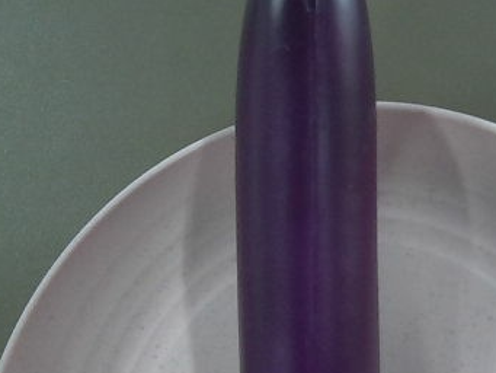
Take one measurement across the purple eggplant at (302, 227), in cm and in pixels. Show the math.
Actual span ≈ 3.8 cm
Edges: (238, 228), (376, 226)
Span in pixels = √((376 − 238)² + (228 − 226)²) = 138 px
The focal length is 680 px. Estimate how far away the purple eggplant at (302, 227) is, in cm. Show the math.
Depth = focal length × actual span ÷ span in pixels = 680 × 3.8 ÷ 138 = 18.7 cm
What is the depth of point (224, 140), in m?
0.22
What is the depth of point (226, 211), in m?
0.23
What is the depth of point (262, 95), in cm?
18.2
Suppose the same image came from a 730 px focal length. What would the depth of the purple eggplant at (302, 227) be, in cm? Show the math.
Depth = focal length × actual span ÷ span in pixels = 730 × 3.8 ÷ 138 = 20.1 cm
